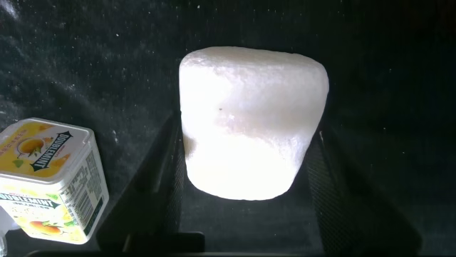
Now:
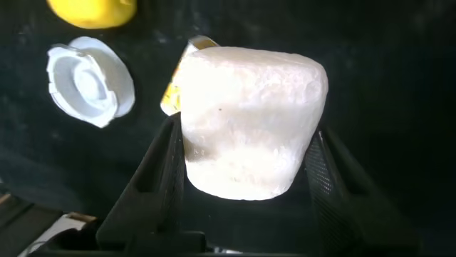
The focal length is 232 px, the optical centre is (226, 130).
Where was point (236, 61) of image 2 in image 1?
moved
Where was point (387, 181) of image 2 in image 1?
[393, 200]
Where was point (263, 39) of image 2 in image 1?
[99, 94]
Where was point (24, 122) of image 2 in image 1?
out of view
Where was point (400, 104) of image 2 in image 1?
[372, 110]
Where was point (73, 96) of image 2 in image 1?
out of view
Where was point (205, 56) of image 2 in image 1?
moved
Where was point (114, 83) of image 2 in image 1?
out of view
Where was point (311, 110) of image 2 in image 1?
moved
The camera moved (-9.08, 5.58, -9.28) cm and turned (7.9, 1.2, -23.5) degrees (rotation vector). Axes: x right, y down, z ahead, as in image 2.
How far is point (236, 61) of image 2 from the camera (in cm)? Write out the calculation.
Match in image 1: it moved, so can't triangulate
Depth ≈ 9.4 cm
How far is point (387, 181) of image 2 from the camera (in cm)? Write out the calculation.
Match in image 1: (393, 200)
Lens distortion: small
Corrected for the turn = (393, 200) rotated by (-7.9, -1.2, 23.5) degrees = (347, 300)
Disparity in y = 300 − 181 = 119 px
Pixels from centre = 300 − 130 = 170 px
Depth = (focal length × move down − pixels from centre × move ahead) / disparity = (232 × 5.58 − 170 × (-9.28)) / 119 = (1294.56 − (-1577.6)) / 119 = 2872.16 / 119 = 24.1 cm
